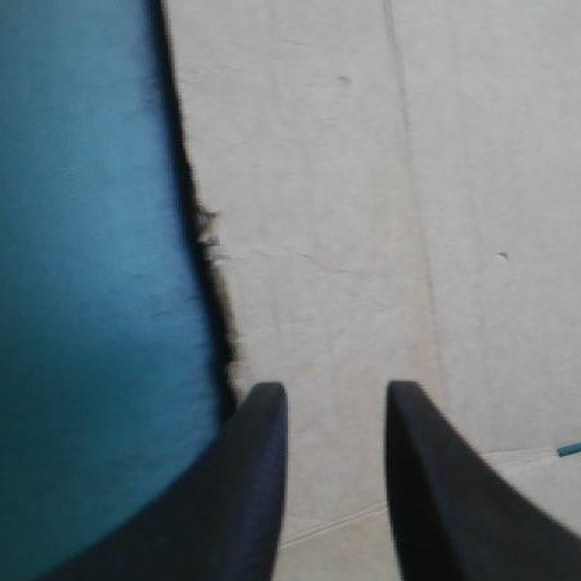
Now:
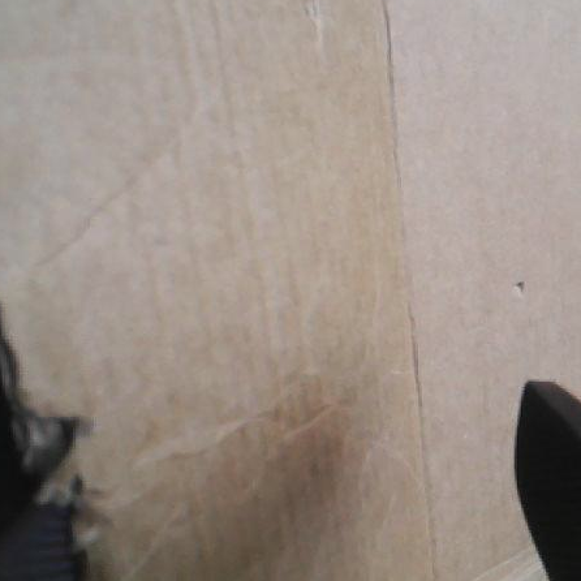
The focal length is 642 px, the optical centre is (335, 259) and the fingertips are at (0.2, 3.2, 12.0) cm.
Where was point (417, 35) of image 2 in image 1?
[422, 100]
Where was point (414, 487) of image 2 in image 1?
[431, 363]
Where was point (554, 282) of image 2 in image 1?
[530, 259]
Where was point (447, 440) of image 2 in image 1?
[454, 342]
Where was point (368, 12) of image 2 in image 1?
[387, 87]
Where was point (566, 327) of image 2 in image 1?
[543, 290]
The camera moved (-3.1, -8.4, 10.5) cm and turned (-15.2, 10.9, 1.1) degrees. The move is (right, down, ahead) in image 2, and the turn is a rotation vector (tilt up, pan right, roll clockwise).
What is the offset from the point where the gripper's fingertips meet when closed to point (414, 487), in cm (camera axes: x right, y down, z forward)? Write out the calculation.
Match in image 1: (431, 363)
Lens distortion: small
Without the rotation = (431, 363) rotated by (15.2, -10.9, -1.1) degrees = (308, 190)
Disparity in y = 190 - 487 = -297 px
Pixels from centre = 190 - 259 = -69 px
Depth = (focal length · move down - pixels from centre · move ahead) / disparity = (642 · (-8.4) - (-69) · 10.5) / (-297) = (-5392.8 - (-724.5)) / (-297) = -4668.3 / (-297) = 15.7 cm
Right of the camera = (x - centre x) · depth / focal length = (414 - 335) · 15.7 / 642 = 1.9 cm
Down from the camera = (y - centre y) · depth / focal length = (487 - 259) · 15.7 / 642 = 5.6 cm
Offset = (right, down, depth) - fingertips = (1.9, 5.6, 15.7) - (0.2, 3.2, 12.0) = (1.7, 2.4, 3.7) cm
Would closing now pinch that exact spot? no
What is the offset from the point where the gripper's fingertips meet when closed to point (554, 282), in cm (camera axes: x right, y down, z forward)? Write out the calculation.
Match in image 1: (530, 259)
Lens distortion: small
Without the rotation = (530, 259) rotated by (15.2, -10.9, -1.1) degrees = (405, 85)
Disparity in y = 85 - 282 = -197 px
Pixels from centre = 85 - 259 = -174 px
Depth = (focal length · move down - pixels from centre · move ahead) / disparity = (642 · (-8.4) - (-174) · 10.5) / (-197) = (-5392.8 - (-1827)) / (-197) = -3565.8 / (-197) = 18.1 cm
Right of the camera = (x - centre x) · depth / focal length = (554 - 335) · 18.1 / 642 = 6.2 cm
Down from the camera = (y - centre y) · depth / focal length = (282 - 259) · 18.1 / 642 = 0.6 cm
Offset = (right, down, depth) - fingertips = (6.2, 0.6, 18.1) - (0.2, 3.2, 12.0) = (6.0, -2.6, 6.1) cm
Would closing now pinch that exact spot? no
